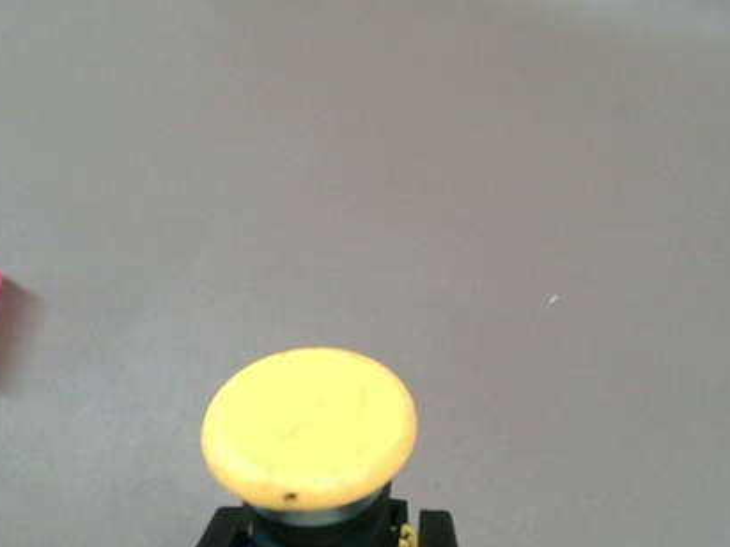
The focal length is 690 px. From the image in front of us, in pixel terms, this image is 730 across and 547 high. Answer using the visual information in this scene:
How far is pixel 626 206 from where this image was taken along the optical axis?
34.5cm

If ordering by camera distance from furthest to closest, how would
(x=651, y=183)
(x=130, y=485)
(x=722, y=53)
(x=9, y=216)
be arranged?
(x=9, y=216)
(x=722, y=53)
(x=651, y=183)
(x=130, y=485)

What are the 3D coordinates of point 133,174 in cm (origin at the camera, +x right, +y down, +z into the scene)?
(-14.5, -6.2, 43.6)

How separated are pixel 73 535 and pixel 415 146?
0.884 feet

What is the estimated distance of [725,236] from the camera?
1.063 ft

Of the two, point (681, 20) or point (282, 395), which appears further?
point (681, 20)

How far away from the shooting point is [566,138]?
14.75 inches

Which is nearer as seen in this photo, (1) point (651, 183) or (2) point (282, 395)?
(2) point (282, 395)

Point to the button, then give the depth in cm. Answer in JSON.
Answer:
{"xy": [312, 429], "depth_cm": 11.9}

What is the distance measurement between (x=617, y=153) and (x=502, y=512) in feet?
0.646

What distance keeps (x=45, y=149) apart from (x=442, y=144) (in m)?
0.270

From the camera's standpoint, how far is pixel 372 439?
0.381ft

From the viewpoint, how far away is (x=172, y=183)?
0.425 metres

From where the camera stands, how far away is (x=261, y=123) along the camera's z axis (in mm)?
434

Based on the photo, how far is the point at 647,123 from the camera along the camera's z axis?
36.7 centimetres

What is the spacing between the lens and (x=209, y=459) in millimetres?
117

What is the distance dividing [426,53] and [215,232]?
0.559 ft

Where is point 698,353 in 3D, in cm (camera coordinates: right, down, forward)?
(14.8, 3.5, 29.9)
